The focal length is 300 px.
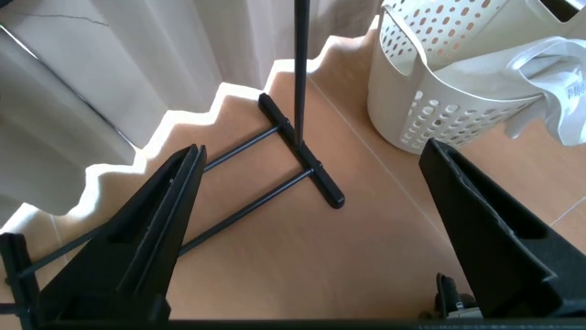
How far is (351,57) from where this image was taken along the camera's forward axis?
3.288ft

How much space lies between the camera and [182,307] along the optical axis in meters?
0.698

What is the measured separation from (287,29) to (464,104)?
0.519 metres

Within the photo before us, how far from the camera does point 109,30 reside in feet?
1.913

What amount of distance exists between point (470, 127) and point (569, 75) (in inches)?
7.03

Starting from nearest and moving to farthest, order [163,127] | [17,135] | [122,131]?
[17,135]
[122,131]
[163,127]

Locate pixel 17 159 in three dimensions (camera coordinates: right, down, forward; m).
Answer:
(-0.582, -0.013, 0.638)

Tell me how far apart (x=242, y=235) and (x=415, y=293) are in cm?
44.1

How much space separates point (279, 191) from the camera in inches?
31.20

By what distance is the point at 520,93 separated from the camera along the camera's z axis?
0.563 m

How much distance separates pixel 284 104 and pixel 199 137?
0.276 m

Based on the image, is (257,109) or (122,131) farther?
(257,109)

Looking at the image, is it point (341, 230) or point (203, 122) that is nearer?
point (341, 230)

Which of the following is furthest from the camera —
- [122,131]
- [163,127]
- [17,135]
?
[163,127]

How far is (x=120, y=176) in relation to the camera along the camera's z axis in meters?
0.843

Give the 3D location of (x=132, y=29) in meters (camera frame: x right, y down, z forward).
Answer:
(-0.313, -0.269, 0.592)

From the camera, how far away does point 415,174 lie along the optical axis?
826 mm

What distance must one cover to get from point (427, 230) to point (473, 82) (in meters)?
0.367

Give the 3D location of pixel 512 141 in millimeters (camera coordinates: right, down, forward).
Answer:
(641, -68, 858)

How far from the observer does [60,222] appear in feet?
2.643

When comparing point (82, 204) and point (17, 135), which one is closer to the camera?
point (17, 135)

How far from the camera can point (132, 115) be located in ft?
2.432

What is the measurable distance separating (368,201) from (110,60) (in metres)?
0.683
